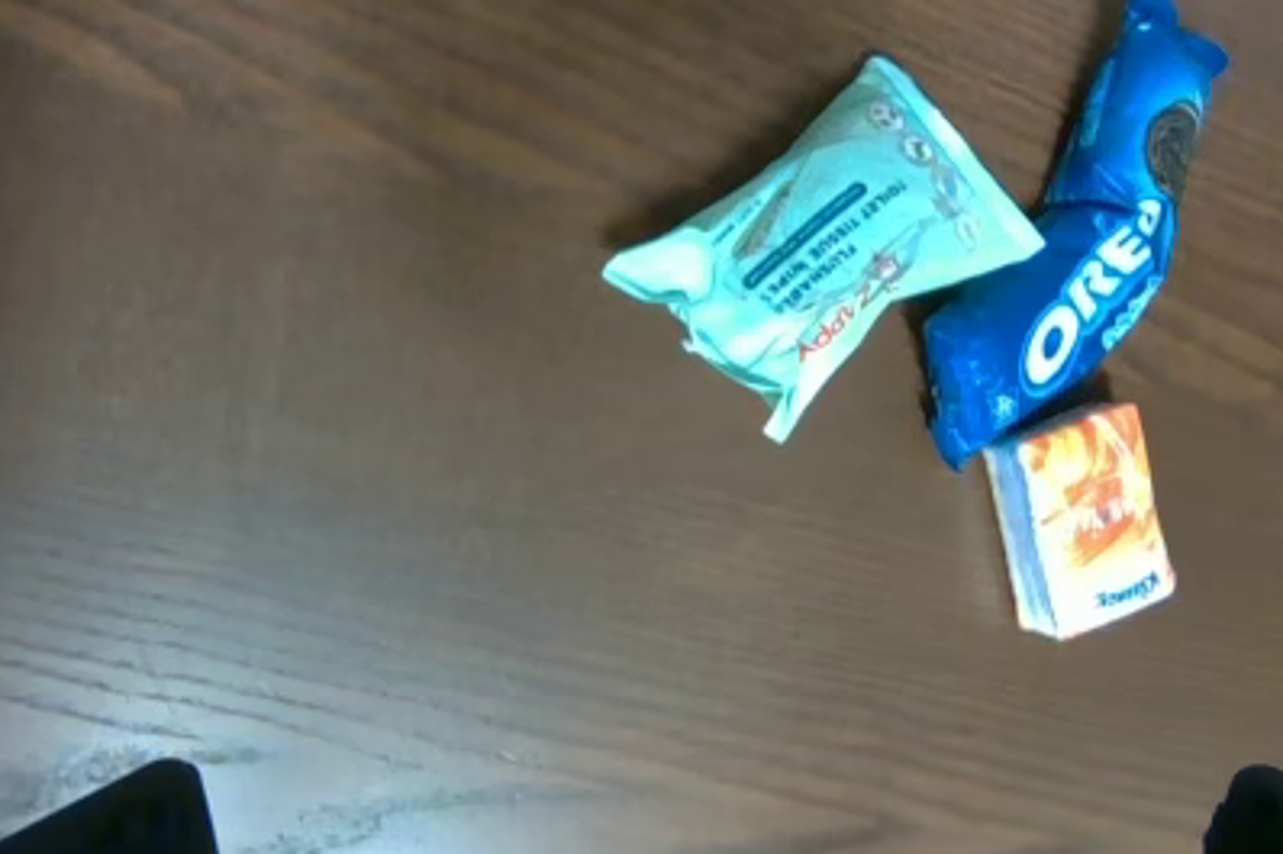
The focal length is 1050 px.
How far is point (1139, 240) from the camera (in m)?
0.36
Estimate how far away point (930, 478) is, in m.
0.38
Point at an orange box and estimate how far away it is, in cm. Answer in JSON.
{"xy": [1071, 485], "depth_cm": 36.1}
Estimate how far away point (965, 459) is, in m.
0.36
